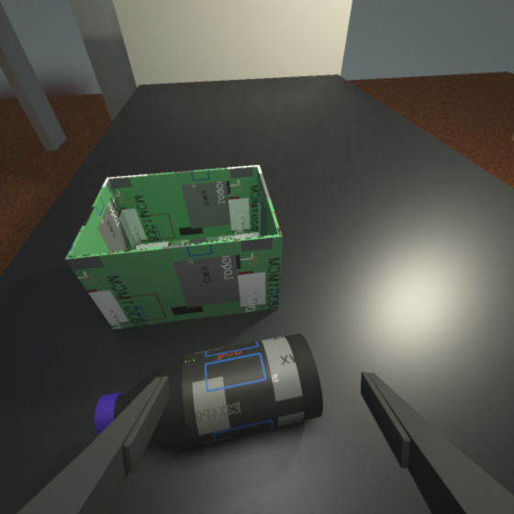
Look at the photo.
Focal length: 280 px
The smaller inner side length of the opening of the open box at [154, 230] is 5 in.
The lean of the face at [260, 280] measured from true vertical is 0°.
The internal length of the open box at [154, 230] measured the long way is 7 in.
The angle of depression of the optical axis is 44°.
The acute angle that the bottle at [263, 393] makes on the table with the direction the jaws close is 11°.
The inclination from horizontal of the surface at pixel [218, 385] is 14°.
